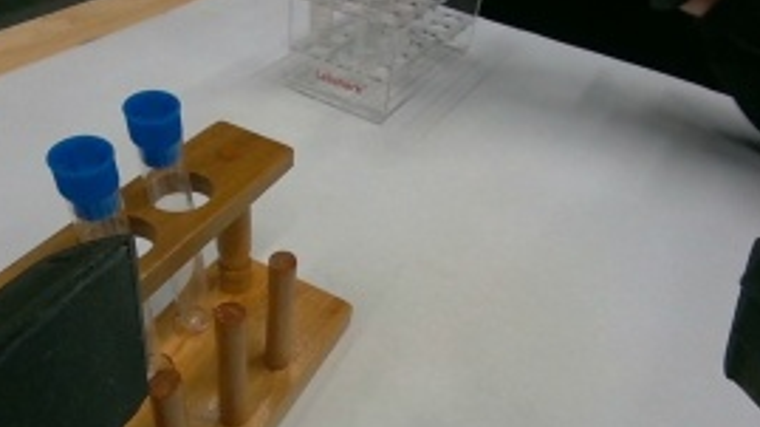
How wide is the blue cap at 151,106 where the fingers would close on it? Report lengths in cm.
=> 1.5 centimetres or so.
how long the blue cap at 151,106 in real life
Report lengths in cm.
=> 2.2 centimetres, roughly.
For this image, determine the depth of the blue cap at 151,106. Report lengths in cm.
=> It's about 18.1 centimetres away.
